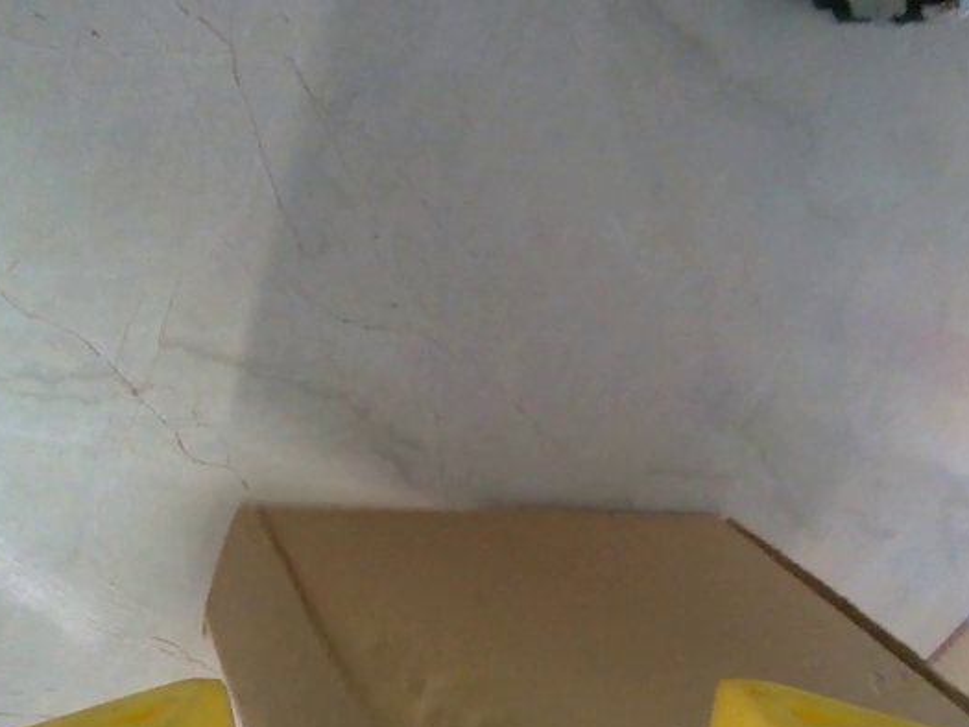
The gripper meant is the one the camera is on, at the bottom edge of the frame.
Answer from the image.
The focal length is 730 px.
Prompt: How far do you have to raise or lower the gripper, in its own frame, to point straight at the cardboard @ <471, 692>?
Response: Go 7.1 cm down.

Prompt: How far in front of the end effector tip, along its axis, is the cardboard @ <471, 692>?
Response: About 7.6 cm along the axis.

